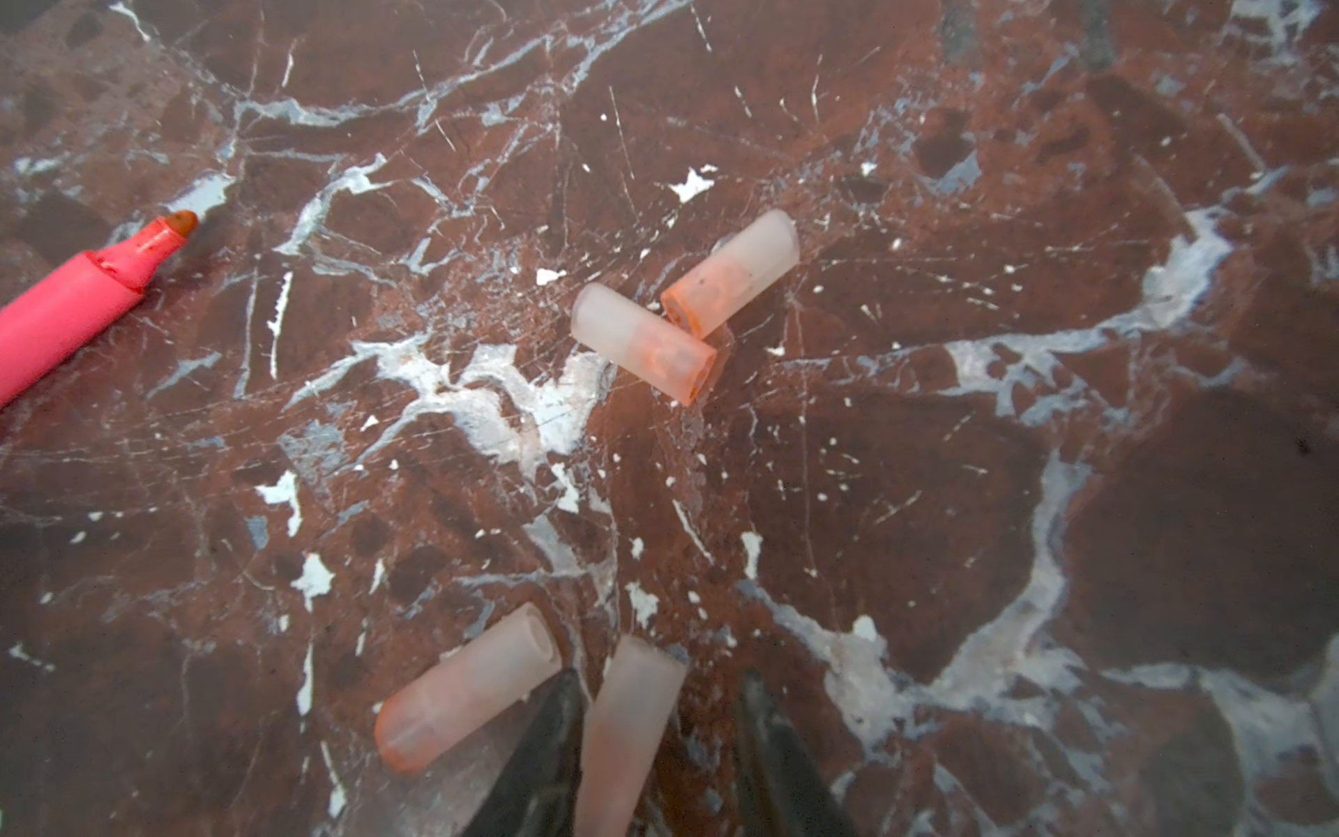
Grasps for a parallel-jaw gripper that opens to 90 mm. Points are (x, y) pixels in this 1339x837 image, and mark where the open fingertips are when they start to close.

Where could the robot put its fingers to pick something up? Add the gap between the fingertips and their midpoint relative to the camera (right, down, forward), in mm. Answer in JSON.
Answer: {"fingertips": [[438, 603], [510, 776]], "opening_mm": 38, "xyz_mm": [-40, 55, 106]}

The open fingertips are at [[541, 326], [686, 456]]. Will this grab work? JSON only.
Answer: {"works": false, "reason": "slips"}

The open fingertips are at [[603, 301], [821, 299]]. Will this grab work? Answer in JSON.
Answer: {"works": false, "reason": "finger_hits_object"}

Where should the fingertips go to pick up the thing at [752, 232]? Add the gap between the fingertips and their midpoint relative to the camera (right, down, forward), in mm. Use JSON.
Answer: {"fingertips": [[618, 262], [744, 384]], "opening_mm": 48, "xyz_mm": [7, -25, 126]}

